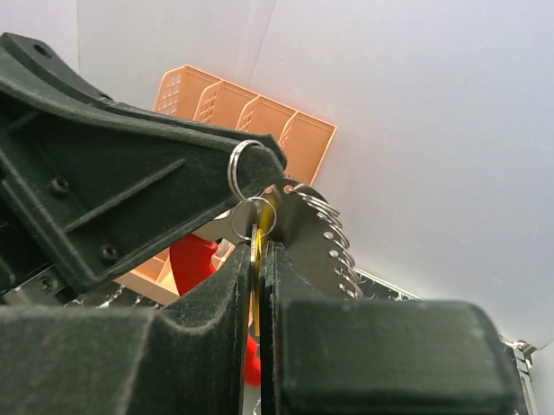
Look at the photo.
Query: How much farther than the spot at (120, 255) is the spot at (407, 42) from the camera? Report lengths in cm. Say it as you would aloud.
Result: Forty-four centimetres.
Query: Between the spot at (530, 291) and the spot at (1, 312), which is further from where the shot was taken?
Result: The spot at (530, 291).
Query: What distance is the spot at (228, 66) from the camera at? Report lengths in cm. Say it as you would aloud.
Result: Seventy-one centimetres.
